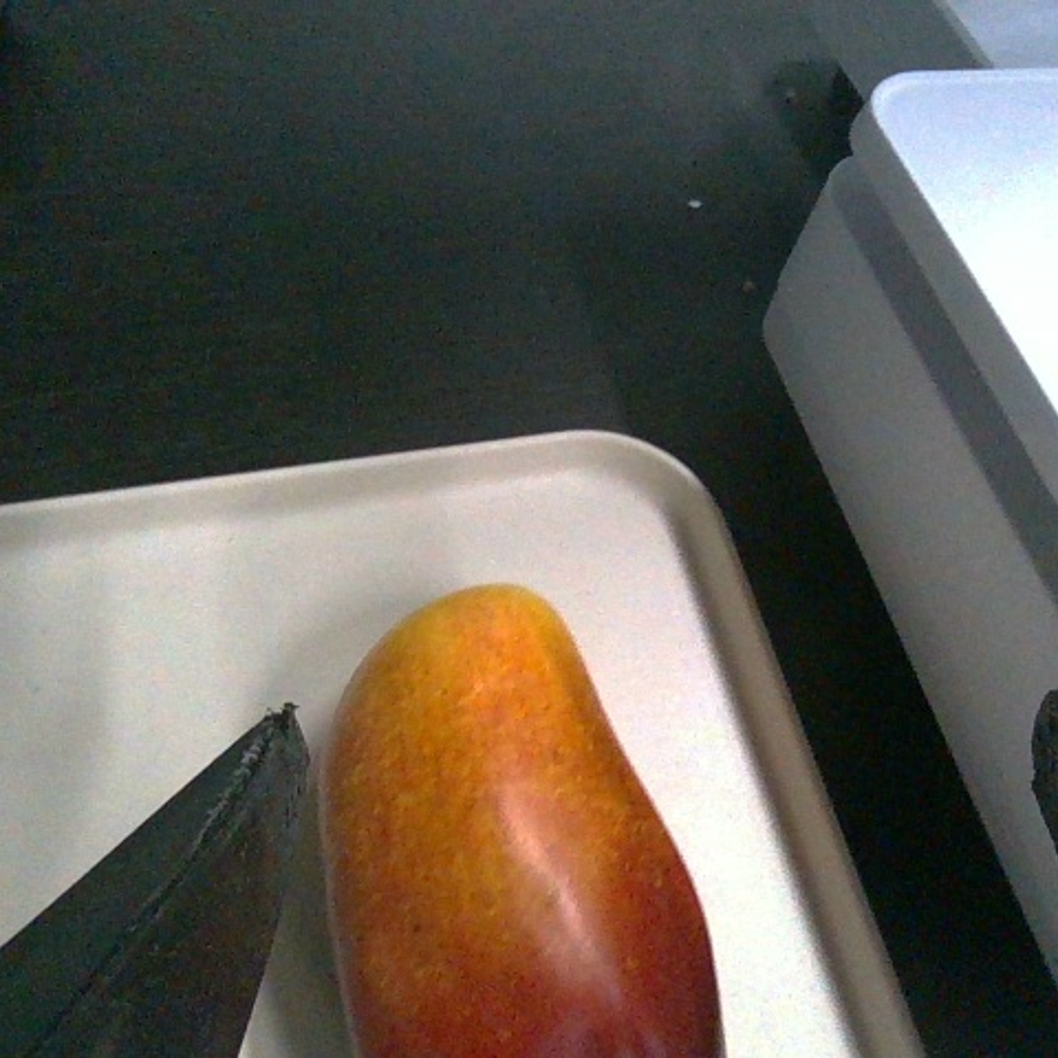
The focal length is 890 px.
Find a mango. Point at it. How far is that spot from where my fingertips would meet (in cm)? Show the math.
Where the fingertips would meet: at (662, 751), depth ~ 10.0 cm
Mango: at (516, 909), depth ~ 13.4 cm
Ahead = object depth - fingertip depth = 13.4 - 10.0 = 3.4 cm
Right of the fingertips ~ -1.9 cm
Down from the fingertips ~ 3.2 cm
Distance = sqrt(ahead**2 + right**2 + down**2) = sqrt(3.4**2 + (-1.9)**2 + 3.2**2) = 5.0 cm
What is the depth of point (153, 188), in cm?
28.5
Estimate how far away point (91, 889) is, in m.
0.073
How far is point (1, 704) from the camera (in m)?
0.196
